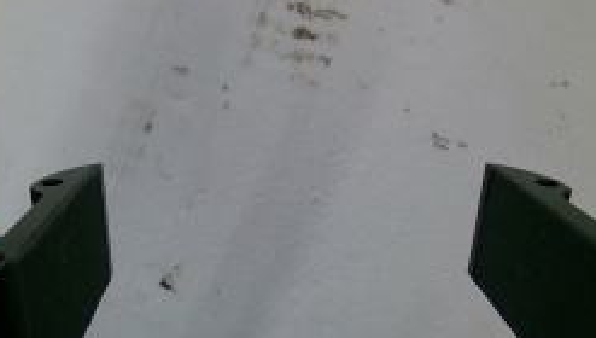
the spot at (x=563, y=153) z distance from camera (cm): 25.0
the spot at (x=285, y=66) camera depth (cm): 25.0
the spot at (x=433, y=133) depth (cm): 24.9
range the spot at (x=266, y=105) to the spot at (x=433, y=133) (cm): 7.8
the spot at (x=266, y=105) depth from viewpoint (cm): 24.9
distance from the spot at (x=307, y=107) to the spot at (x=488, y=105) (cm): 8.2
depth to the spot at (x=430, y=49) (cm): 25.0
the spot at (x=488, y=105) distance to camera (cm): 25.0
